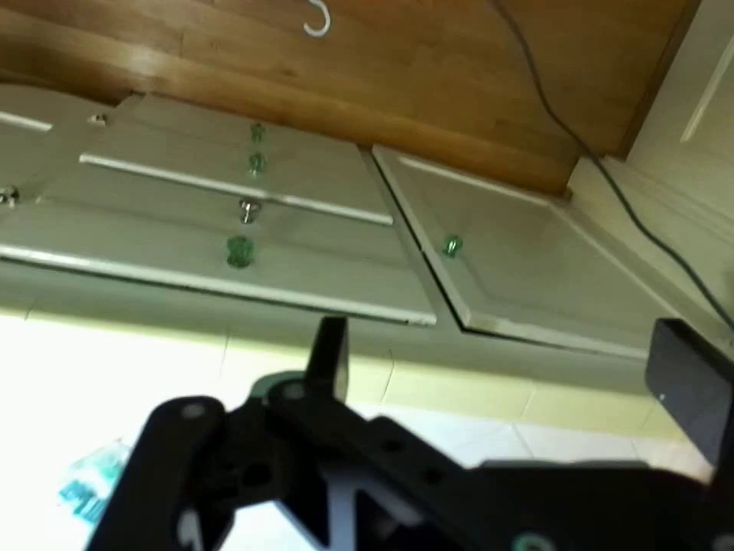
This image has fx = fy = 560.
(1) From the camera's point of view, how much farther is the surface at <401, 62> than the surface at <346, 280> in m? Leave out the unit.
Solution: 0.61
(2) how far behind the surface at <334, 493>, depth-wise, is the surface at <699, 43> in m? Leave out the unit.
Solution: 1.15
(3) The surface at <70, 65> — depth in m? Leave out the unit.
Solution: 1.18
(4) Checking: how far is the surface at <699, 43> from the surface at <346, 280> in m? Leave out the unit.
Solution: 1.12
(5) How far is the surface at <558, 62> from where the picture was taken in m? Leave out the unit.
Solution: 1.32
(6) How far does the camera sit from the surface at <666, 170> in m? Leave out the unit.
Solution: 1.27
